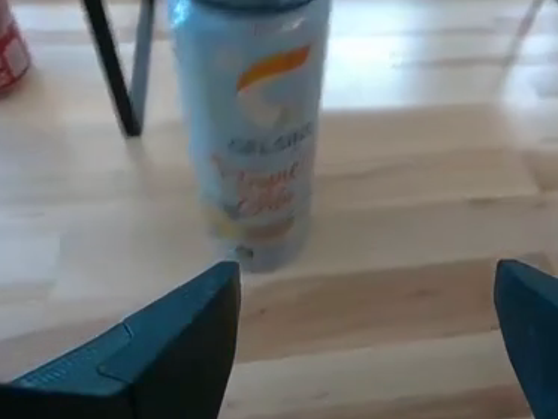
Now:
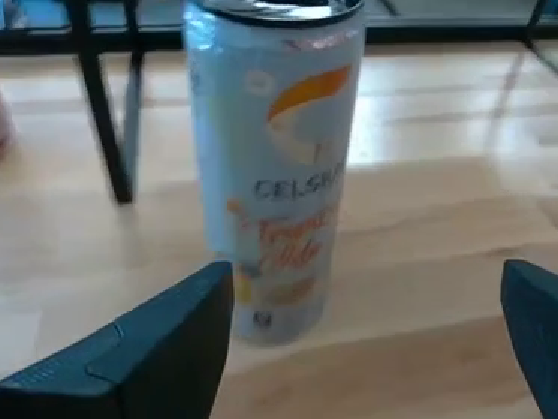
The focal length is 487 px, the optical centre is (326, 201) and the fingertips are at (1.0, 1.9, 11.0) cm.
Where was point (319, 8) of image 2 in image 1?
out of view
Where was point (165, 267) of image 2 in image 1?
[171, 198]
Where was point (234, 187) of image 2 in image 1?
[212, 144]
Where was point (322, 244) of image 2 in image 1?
[295, 193]
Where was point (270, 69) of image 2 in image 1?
[237, 48]
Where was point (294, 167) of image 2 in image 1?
[263, 129]
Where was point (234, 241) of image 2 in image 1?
[217, 186]
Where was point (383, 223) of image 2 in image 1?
[362, 169]
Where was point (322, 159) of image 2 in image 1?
[289, 123]
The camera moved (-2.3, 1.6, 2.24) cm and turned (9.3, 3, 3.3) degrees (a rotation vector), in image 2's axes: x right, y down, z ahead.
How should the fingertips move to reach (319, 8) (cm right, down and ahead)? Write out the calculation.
In image 1: out of view, so can't triangulate
Estimated depth ≈ 14.3 cm
Right of the camera = (x - centre x) * depth / focal length = (319 - 326) * 14.3 / 487 = -0.2 cm
Down from the camera = (y - centre y) * depth / focal length = (8 - 201) * 14.3 / 487 = -5.7 cm
Offset = (right, down, depth) - fingertips = (-0.2, -5.7, 14.3) - (1.0, 1.9, 11.0) = (-1.2, -7.6, 3.3) cm
Between the fingers? no
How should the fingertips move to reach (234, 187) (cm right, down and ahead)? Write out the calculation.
In image 1: (212, 144)
Lens distortion: small
Corrected for the turn = (212, 144) rotated by (-9.3, -3, -3.3) degrees = (184, 231)
Parallax in x = 184 - 234 = -50 px
Pixels from centre = 184 - 326 = -142 px
Depth = (focal length * move right - pixels from centre * move ahead) / parallax = (487 * (-2.3) - (-142) * 2.24) / (-50) = (-1120.1 - (-318.08)) / (-50) = -802.02 / (-50) = 16.0 cm
Right of the camera = (x - centre x) * depth / focal length = (234 - 326) * 16.0 / 487 = -3.0 cm
Down from the camera = (y - centre y) * depth / focal length = (187 - 201) * 16.0 / 487 = -0.5 cm
Offset = (right, down, depth) - fingertips = (-3.0, -0.5, 16.0) - (1.0, 1.9, 11.0) = (-4.0, -2.4, 5.0) cm
Between the fingers? no
